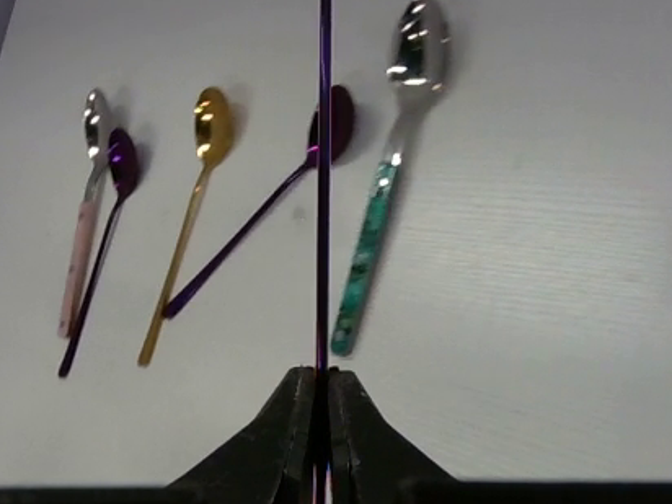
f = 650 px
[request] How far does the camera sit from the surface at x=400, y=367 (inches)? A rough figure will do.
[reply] 14 in
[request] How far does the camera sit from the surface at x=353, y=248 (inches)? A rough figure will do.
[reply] 15 in
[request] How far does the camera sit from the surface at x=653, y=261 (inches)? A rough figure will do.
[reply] 12 in
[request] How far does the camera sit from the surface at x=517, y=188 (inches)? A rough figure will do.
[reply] 13 in
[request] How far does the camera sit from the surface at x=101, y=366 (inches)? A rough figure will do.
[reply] 19 in
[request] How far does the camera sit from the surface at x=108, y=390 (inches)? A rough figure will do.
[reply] 19 in
